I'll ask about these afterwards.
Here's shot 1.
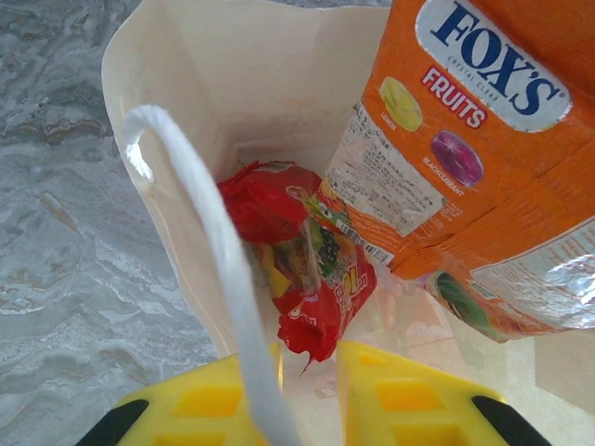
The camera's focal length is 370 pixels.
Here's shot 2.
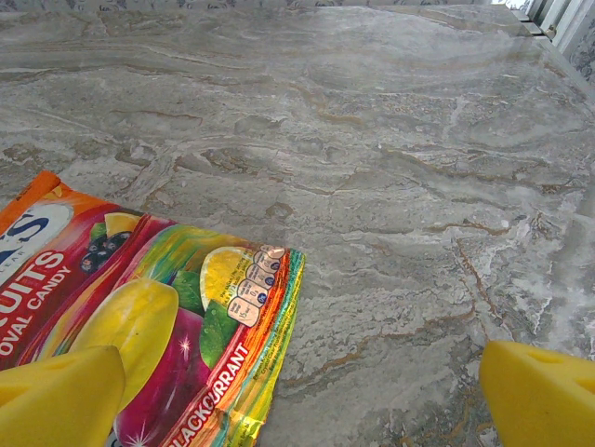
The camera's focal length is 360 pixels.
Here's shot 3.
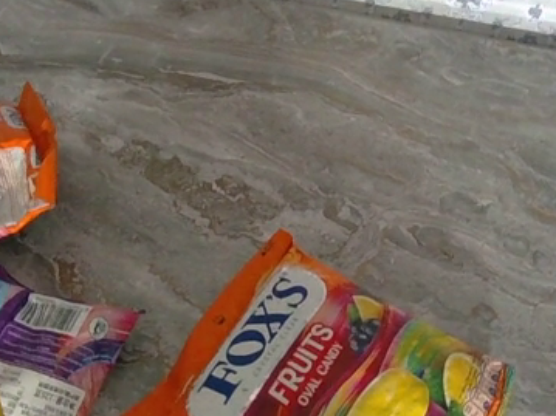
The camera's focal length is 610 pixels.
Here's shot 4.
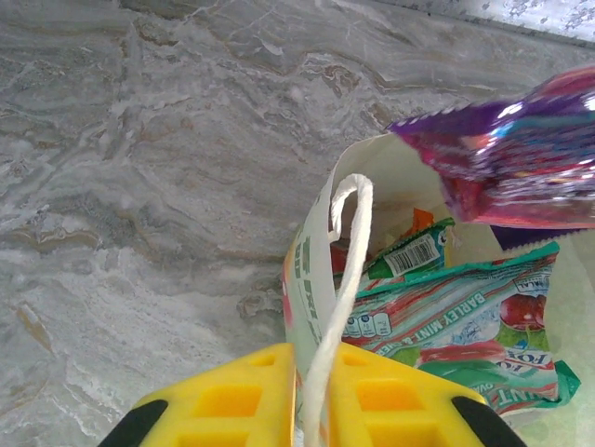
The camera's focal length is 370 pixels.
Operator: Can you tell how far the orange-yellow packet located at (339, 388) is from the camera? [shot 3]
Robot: 29.0 centimeters
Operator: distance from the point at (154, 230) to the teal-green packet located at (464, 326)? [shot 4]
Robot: 30.4 centimeters
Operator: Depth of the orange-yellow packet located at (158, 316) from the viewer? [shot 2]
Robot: 13.0 centimeters
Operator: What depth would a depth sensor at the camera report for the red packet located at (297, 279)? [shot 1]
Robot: 27.3 centimeters
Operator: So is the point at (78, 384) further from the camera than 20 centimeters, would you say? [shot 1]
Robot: yep
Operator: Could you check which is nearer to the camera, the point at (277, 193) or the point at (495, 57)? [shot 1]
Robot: the point at (495, 57)
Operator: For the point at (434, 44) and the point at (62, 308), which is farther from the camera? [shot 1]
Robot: the point at (62, 308)
